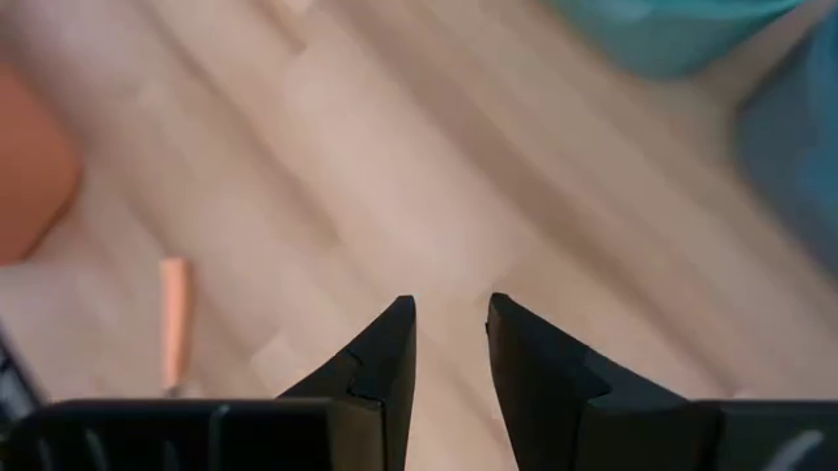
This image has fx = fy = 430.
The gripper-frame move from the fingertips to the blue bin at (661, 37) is 11.4 cm right, 7.6 cm up and 14.1 cm forward.
